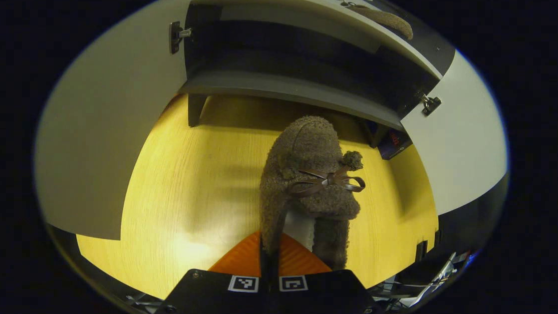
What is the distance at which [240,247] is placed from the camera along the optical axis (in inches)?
4.05

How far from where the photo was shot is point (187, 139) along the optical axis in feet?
0.902

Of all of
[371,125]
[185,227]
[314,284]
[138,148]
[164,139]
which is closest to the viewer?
[314,284]

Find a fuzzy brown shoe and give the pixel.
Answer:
(311, 169)

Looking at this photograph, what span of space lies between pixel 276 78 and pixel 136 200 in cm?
33.7

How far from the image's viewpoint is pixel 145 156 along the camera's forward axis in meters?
0.232

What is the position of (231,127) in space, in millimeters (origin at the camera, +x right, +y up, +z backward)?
(-96, 69, -311)

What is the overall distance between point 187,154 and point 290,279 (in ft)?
0.912

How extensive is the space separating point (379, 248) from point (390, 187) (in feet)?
0.535

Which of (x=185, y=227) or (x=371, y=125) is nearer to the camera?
(x=185, y=227)

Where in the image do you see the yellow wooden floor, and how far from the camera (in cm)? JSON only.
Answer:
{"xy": [184, 185], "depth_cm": 22.8}

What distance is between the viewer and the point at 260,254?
95 millimetres

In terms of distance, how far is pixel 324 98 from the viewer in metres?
0.227

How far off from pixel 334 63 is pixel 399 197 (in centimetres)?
42.2

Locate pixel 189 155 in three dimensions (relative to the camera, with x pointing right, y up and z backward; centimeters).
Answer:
(-16.3, 0.7, -25.9)

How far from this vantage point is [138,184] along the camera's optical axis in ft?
0.654

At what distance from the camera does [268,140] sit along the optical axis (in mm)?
311

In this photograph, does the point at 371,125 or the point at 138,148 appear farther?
the point at 371,125

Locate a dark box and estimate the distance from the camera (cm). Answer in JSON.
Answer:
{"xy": [397, 141], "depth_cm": 29.8}

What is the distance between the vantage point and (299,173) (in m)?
0.130
